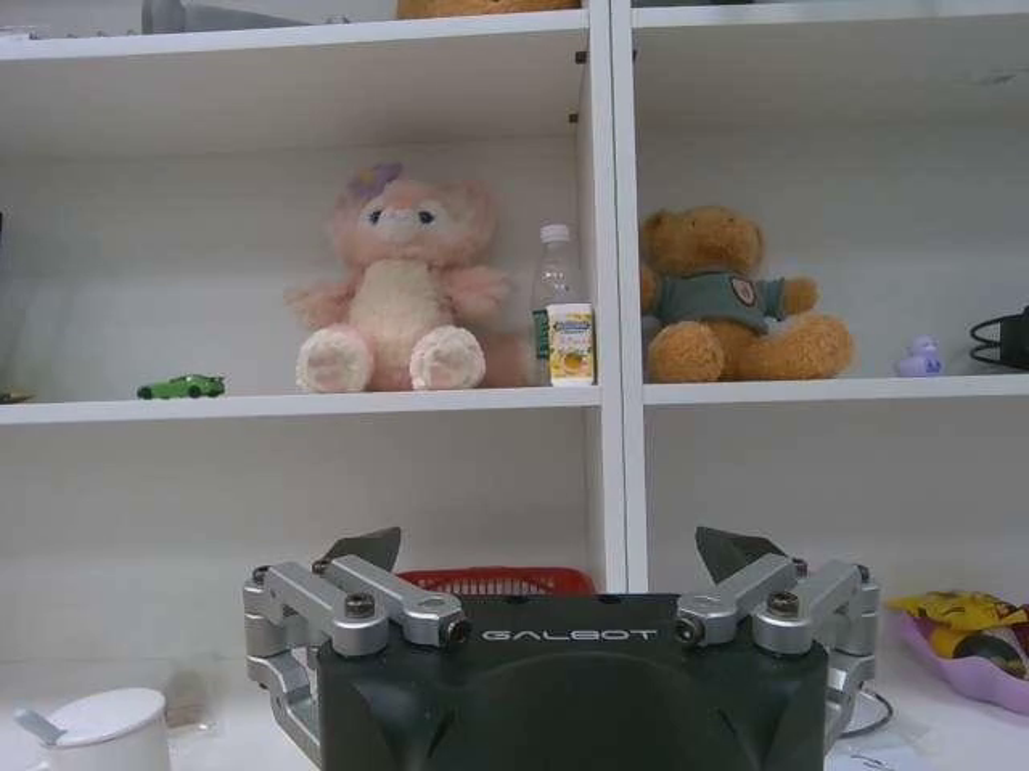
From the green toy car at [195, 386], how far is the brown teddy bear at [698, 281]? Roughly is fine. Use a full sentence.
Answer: The green toy car at [195, 386] and the brown teddy bear at [698, 281] are 539 mm apart.
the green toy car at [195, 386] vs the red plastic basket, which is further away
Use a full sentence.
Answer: Of the green toy car at [195, 386] and the red plastic basket, the camera is farther from the red plastic basket.
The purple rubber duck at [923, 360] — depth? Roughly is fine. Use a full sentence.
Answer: The purple rubber duck at [923, 360] sits 653 mm from the camera.
